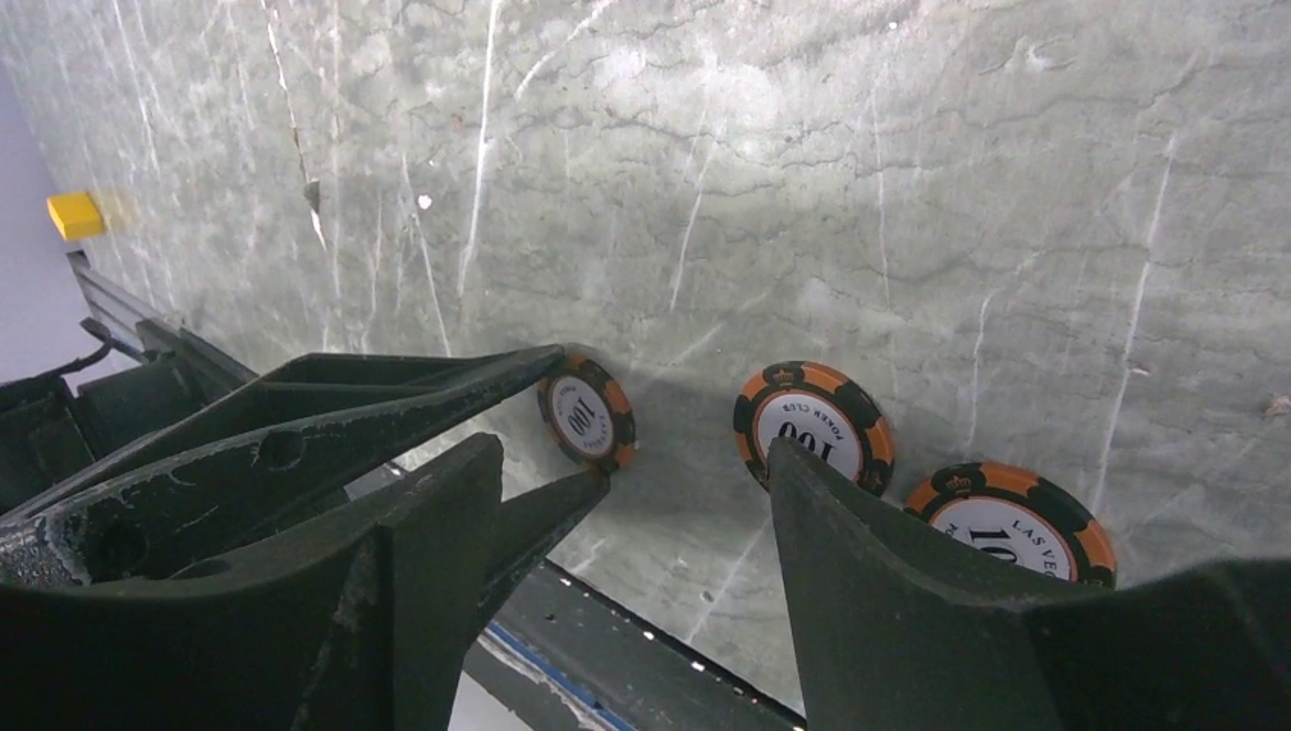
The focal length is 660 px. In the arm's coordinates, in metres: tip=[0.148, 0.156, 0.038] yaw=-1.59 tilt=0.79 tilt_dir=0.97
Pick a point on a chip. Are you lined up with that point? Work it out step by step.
Chip: at (984, 501)
Going straight down, the gripper lands at: (713, 393)
Error right in the image ≈ 0.067 m
Error up in the image ≈ 0.000 m
Image right, in the arm's axes = (cos(yaw), sin(yaw)) = (cos(-1.59), sin(-1.59)) = (-0.019, -1.000)
Image up, in the arm's axes = (-sin(yaw), cos(yaw)) = (1.000, -0.019)
Move = error right × image right + error up × image up = 0.067 × (-0.019, -1.000) + 0.000 × (1.000, -0.019) = (-0.001, -0.067) m
Goal = tip + move = (0.148, 0.156) + (-0.001, -0.067) = (0.147, 0.089) m
Distance to move = √((-0.001)² + (-0.067)²) = 0.067 m
Lined up (within 0.02 m)? 0.067 ≥ 0.02, so no
